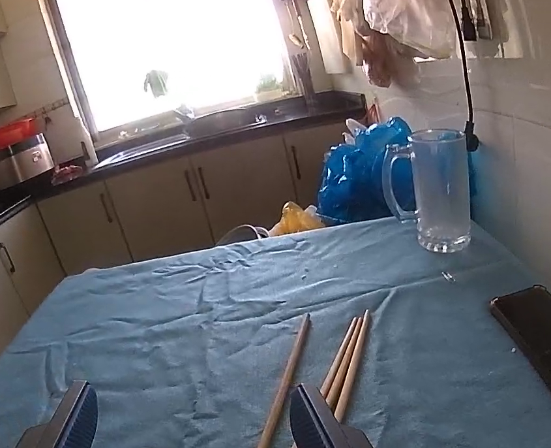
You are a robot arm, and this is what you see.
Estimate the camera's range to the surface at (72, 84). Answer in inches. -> 77 in
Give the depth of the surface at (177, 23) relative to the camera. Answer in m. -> 1.92 m
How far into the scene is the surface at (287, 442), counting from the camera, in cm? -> 27 cm
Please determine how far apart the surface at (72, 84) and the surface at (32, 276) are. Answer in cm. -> 116 cm
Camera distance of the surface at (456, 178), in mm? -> 493 mm
